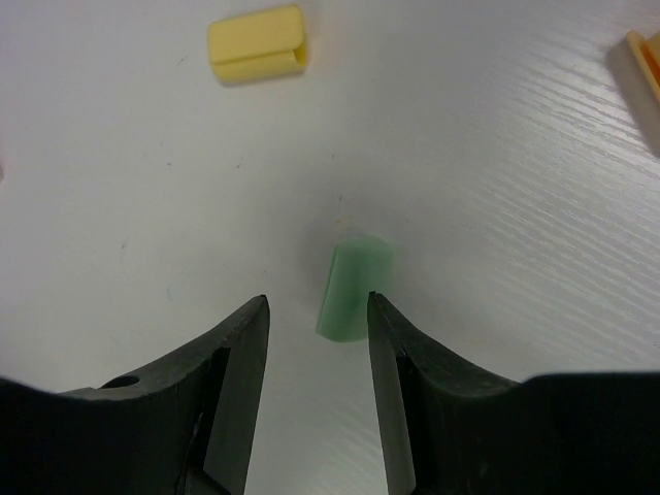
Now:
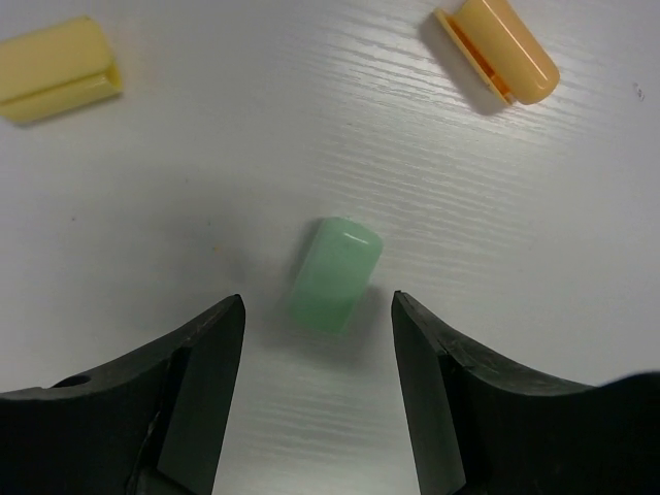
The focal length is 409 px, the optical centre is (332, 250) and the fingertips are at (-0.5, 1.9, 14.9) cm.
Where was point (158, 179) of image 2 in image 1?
[310, 151]
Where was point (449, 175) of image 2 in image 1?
[594, 214]
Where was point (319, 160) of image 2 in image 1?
[456, 166]
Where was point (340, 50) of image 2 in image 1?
[511, 62]
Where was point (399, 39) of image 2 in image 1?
[579, 60]
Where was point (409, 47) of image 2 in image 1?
[588, 71]
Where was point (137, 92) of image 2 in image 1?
[316, 72]
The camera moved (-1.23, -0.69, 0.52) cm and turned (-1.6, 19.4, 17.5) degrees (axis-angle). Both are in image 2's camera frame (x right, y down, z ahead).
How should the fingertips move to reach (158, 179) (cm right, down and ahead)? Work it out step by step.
Match in image 1: (310, 151)
Lens distortion: small
Corrected for the turn = (310, 151) rotated by (1.6, -19.4, -17.5) degrees = (129, 164)
Shift in x = 129 - 158 = -29 px
Pixels from centre = 129 - 332 = -203 px
Depth = (focal length · move right - pixels from centre · move ahead) / shift = (409 · (-1.23) - (-203) · 0.52) / (-29) = (-503.07 - (-105.56)) / (-29) = -397.51 / (-29) = 13.7 cm
Right of the camera = (x - centre x) · depth / focal length = (158 - 332) · 13.7 / 409 = -5.8 cm
Down from the camera = (y - centre y) · depth / focal length = (179 - 250) · 13.7 / 409 = -2.4 cm
From the fingertips = (right, down, depth) - fingertips = (-5.8, -2.4, 13.7) - (-0.5, 1.9, 14.9) = (-5.3, -4.3, -1.2) cm
Between the fingers? no
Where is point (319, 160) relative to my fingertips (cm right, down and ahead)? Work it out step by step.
Match in image 1: (456, 166)
Lens distortion: small
Corrected for the turn = (456, 166) rotated by (1.6, -19.4, -17.5) degrees = (285, 145)
Shift in x = 285 - 319 = -34 px
Pixels from centre = 285 - 332 = -47 px
Depth = (focal length · move right - pixels from centre · move ahead) / shift = (409 · (-1.23) - (-47) · 0.52) / (-34) = (-503.07 - (-24.44)) / (-34) = -478.63 / (-34) = 14.1 cm
Right of the camera = (x - centre x) · depth / focal length = (319 - 332) · 14.1 / 409 = -0.4 cm
Down from the camera = (y - centre y) · depth / focal length = (160 - 250) · 14.1 / 409 = -3.1 cm
From the fingertips = (right, down, depth) - fingertips = (-0.4, -3.1, 14.1) - (-0.5, 1.9, 14.9) = (0.1, -5.0, -0.8) cm
Between the fingers? no
